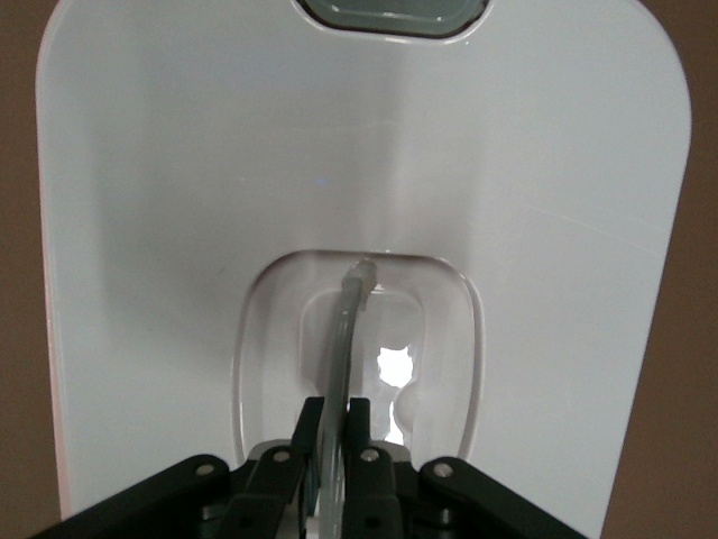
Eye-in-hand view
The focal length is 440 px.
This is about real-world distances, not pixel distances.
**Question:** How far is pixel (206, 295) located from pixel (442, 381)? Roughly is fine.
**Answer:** 16cm

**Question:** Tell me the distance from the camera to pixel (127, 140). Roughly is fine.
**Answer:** 25cm

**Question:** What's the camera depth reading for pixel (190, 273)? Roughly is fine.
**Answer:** 27cm

